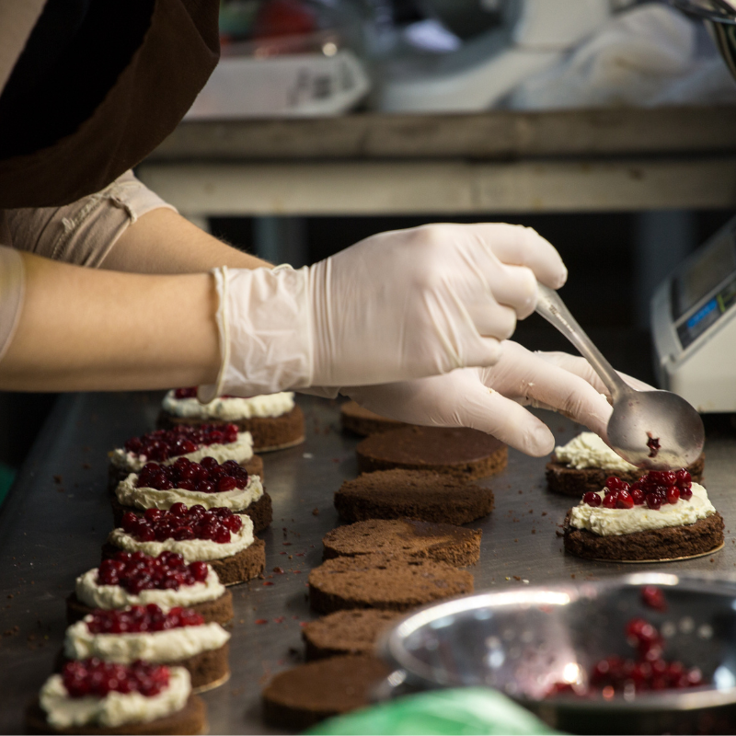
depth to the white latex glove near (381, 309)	66.5 centimeters.
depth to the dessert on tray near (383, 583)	68.1 centimeters.
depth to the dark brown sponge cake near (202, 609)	66.0 centimeters.
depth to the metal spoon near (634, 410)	76.3 centimeters.
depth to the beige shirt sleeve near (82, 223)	82.9 centimeters.
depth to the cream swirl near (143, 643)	60.4 centimeters.
